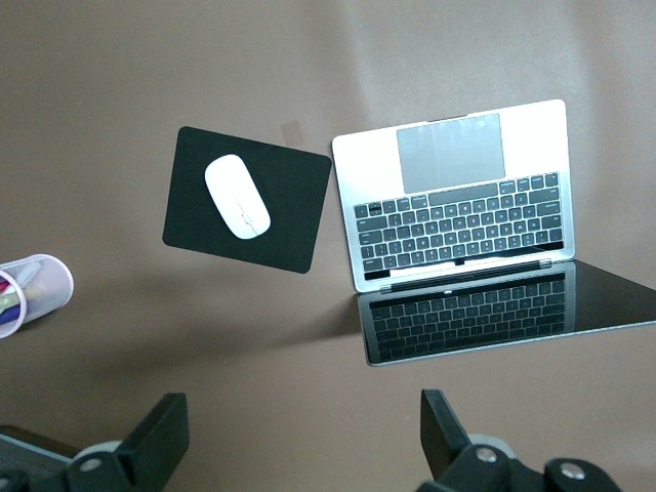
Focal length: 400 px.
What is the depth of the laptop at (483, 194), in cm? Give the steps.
Actual size ≈ 29.8 cm
Edge pixels: (344, 217), (569, 181)
Size in pixels = √((569 - 344)² + (217 - 181)²) = 228 px
Depth = focal length × actual size / size in pixels = 400 × 29.8 / 228 = 52.3 cm
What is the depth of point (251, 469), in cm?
59.7
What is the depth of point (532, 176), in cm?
51.4
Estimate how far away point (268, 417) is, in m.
0.583
